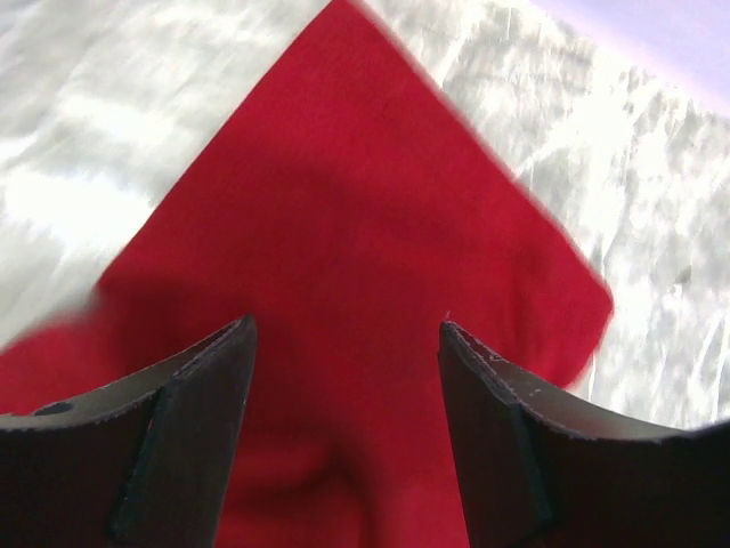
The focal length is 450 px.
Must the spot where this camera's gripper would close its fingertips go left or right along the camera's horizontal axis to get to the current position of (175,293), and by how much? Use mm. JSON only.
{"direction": "left", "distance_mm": 57}

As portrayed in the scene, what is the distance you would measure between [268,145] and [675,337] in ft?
0.76

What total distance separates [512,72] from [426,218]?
0.08m

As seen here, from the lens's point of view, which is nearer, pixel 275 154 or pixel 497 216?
pixel 275 154

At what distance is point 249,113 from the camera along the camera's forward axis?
152mm

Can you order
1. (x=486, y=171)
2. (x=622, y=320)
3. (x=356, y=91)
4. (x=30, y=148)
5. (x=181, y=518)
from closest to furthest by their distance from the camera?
1. (x=181, y=518)
2. (x=30, y=148)
3. (x=356, y=91)
4. (x=486, y=171)
5. (x=622, y=320)

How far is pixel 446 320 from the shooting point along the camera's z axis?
185 millimetres

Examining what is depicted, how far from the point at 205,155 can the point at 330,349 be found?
8.1 cm

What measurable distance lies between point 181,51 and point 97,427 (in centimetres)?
12.9

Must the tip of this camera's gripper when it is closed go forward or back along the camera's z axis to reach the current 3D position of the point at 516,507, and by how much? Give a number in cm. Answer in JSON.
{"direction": "back", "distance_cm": 7.6}

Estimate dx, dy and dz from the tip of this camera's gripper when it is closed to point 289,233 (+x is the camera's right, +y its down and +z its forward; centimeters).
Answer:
(-2.0, -3.3, 0.9)

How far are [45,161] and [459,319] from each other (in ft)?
0.52

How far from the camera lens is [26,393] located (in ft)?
0.45

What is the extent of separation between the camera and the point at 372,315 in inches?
6.75

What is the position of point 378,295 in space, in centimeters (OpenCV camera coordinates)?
(0.6, 0.7, 17.2)

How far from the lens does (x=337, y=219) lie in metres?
0.16

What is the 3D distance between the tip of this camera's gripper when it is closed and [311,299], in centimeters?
2.1

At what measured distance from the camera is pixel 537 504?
2.52 inches

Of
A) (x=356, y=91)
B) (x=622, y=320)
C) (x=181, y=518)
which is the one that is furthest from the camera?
(x=622, y=320)

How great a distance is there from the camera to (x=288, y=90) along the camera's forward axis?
0.511 ft

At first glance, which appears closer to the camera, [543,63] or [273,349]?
[273,349]

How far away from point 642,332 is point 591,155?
97 millimetres

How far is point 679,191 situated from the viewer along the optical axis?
228 mm

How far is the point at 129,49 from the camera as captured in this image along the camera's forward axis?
141 mm

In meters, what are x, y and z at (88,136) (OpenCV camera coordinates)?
(-0.087, -0.044, 0.140)

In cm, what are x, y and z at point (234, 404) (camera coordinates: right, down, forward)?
(-3.6, 3.6, 12.6)
